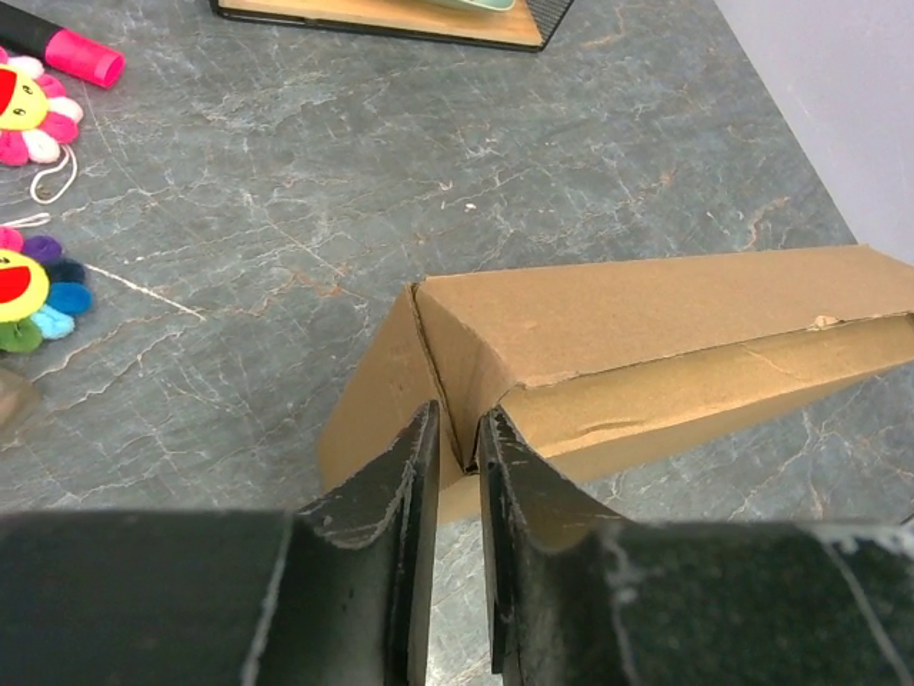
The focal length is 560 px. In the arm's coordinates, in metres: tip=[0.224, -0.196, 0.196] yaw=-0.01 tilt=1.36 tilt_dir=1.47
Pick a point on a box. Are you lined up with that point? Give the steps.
Box: pixel (620, 365)
Going straight down, the gripper lands at: (452, 419)
Offset right in the picture ≈ 0.038 m
Offset up in the picture ≈ 0.012 m
Picture right, in the arm's axes = (cos(yaw), sin(yaw)) = (cos(-0.01), sin(-0.01)) = (1.000, -0.010)
Picture up, in the arm's axes = (-sin(yaw), cos(yaw)) = (0.010, 1.000)
Move = offset right × picture right + offset up × picture up = 0.038 × (1.000, -0.010) + 0.012 × (0.010, 1.000) = (0.038, 0.012) m
Target = tip + move = (0.224, -0.196) + (0.038, 0.012) = (0.262, -0.184) m
Length of the move = √(0.038² + 0.012²) = 0.040 m
Lined up (within 0.02 m)? 0.040 ≥ 0.02, so no
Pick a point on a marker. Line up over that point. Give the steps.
Marker: pixel (26, 35)
Going straight down, the gripper lands at: (452, 419)
Offset right in the picture ≈ -0.207 m
Offset up in the picture ≈ 0.258 m
Picture right, in the arm's axes = (cos(yaw), sin(yaw)) = (cos(-0.01), sin(-0.01)) = (1.000, -0.010)
Picture up, in the arm's axes = (-sin(yaw), cos(yaw)) = (0.010, 1.000)
Move = offset right × picture right + offset up × picture up = -0.207 × (1.000, -0.010) + 0.258 × (0.010, 1.000) = (-0.204, 0.260) m
Target = tip + move = (0.224, -0.196) + (-0.204, 0.260) = (0.020, 0.064) m
Length of the move = √((-0.204)² + 0.260²) = 0.330 m
Lined up already (within 0.02 m)? 0.330 ≥ 0.02, so no
